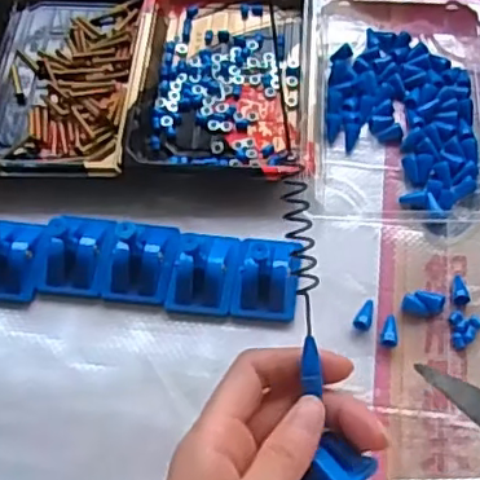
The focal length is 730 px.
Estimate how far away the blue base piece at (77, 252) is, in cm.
39.0
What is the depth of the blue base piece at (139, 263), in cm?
38.8
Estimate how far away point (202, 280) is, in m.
0.378
